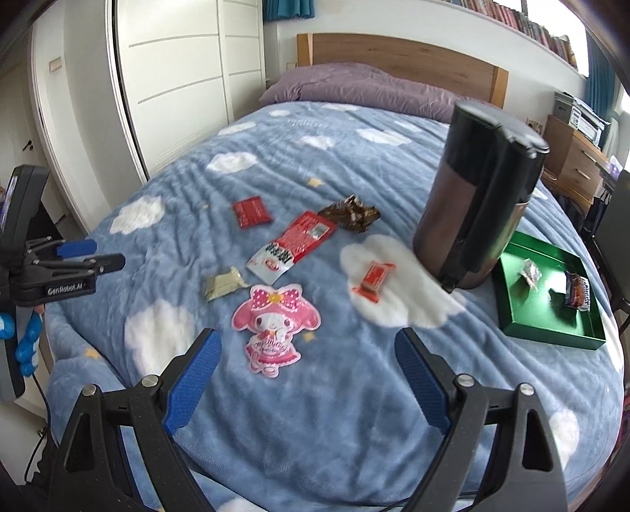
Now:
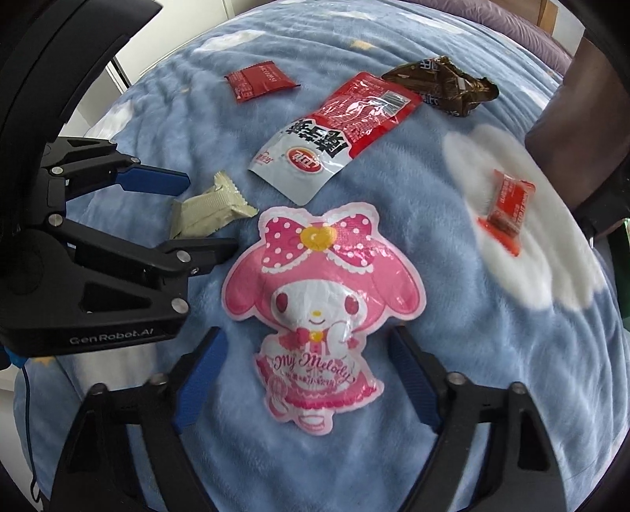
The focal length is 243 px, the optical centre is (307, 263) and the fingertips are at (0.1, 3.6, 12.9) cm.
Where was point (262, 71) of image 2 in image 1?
[253, 207]
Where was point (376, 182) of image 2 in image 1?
[302, 275]
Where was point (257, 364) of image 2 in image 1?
[246, 349]
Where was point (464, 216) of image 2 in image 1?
[344, 287]
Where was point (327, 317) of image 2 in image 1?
[277, 326]
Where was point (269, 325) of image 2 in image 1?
[253, 331]
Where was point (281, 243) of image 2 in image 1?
[260, 300]
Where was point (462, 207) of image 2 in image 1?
[344, 283]
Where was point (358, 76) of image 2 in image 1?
[304, 214]
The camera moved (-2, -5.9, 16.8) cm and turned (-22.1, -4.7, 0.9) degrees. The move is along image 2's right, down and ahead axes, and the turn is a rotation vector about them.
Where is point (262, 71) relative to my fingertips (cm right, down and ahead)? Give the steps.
Same point in image 1: (253, 207)
Lens distortion: too large to triangulate
Estimated depth ≈ 17.6 cm
Right of the camera ≈ -4.3 cm
Down from the camera ≈ -18.4 cm
From the fingertips = (right, down, depth) − fingertips = (-4.3, -18.4, 17.6) − (0.1, 3.6, 12.9) = (-4.4, -22.0, 4.7) cm
Between the fingers? no
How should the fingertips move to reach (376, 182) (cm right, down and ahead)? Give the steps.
Same point in image 1: (302, 275)
Lens distortion: too large to triangulate
Estimated depth ≈ 13.0 cm
Right of the camera ≈ 4.0 cm
Down from the camera ≈ -4.7 cm
From the fingertips = (right, down, depth) − fingertips = (4.0, -4.7, 13.0) − (0.1, 3.6, 12.9) = (3.9, -8.3, 0.1) cm
Between the fingers? no
